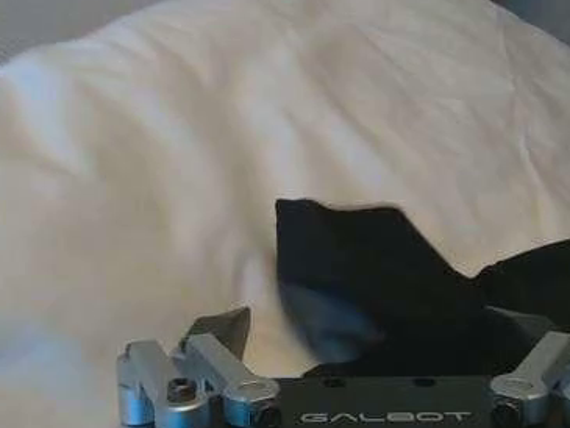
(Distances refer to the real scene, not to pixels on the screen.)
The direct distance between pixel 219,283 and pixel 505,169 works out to 0.287 meters.
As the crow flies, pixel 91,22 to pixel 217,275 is 0.591 meters.
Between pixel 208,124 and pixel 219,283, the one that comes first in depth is pixel 219,283.
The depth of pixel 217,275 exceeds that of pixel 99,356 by 0.045 meters.
